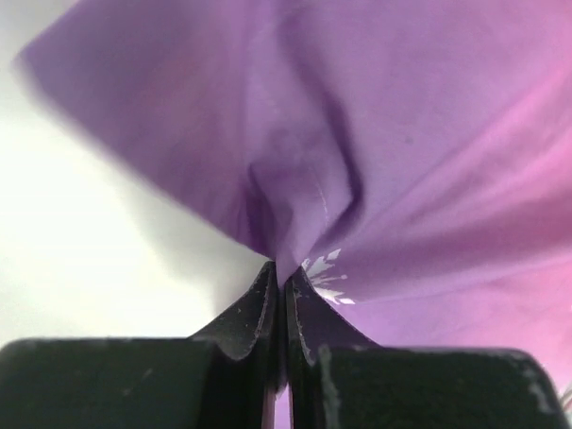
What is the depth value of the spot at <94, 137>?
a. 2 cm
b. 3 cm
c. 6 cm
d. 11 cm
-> d.
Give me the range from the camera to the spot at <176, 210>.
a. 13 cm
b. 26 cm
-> a.
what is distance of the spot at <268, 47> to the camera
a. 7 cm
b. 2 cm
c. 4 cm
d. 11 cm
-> d.
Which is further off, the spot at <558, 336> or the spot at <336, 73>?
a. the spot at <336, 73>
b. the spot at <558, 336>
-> b.
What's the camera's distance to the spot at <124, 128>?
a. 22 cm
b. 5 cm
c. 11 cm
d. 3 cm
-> c.
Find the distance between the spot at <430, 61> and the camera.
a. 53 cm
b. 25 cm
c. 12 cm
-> c.
